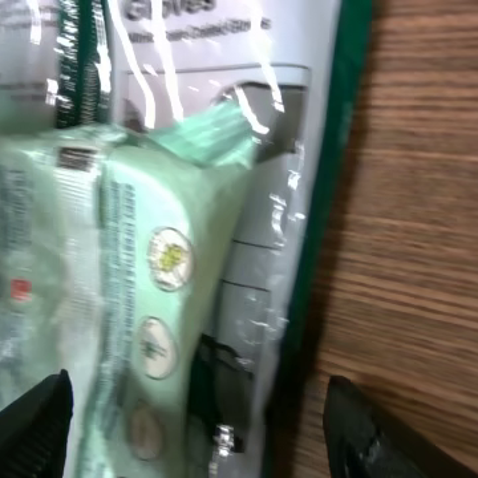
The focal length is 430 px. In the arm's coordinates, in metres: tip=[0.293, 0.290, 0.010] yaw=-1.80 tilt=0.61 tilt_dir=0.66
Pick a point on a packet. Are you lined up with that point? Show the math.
Packet: at (132, 64)
Going straight down, the gripper lands at: (196, 395)
Offset right in the image ≈ -0.025 m
Offset up in the image ≈ 0.078 m
Image right, in the arm's axes = (cos(yaw), sin(yaw)) = (cos(-1.80), sin(-1.80)) = (-0.227, -0.974)
Image up, in the arm's axes = (-sin(yaw), cos(yaw)) = (0.974, -0.227)
Move = offset right × image right + offset up × image up = -0.025 × (-0.227, -0.974) + 0.078 × (0.974, -0.227) = (0.082, 0.007) m
Target = tip + move = (0.293, 0.290) + (0.082, 0.007) = (0.375, 0.297) m
Length of the move = √(0.082² + 0.007²) = 0.082 m
Lined up (within 0.02 m)? 0.082 ≥ 0.02, so no
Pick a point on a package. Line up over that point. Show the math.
Package: at (194, 72)
Going straight down, the gripper lands at: (196, 395)
Offset right in the image ≈ -0.006 m
Offset up in the image ≈ 0.074 m
Image right, in the arm's axes = (cos(yaw), sin(yaw)) = (cos(-1.80), sin(-1.80)) = (-0.227, -0.974)
Image up, in the arm's axes = (-sin(yaw), cos(yaw)) = (0.974, -0.227)
Move = offset right × image right + offset up × image up = -0.006 × (-0.227, -0.974) + 0.074 × (0.974, -0.227) = (0.073, -0.011) m
Target = tip + move = (0.293, 0.290) + (0.073, -0.011) = (0.366, 0.279) m
Length of the move = √(0.073² + (-0.011)²) = 0.074 m
Lined up before moving (within 0.02 m)? 0.074 ≥ 0.02, so no
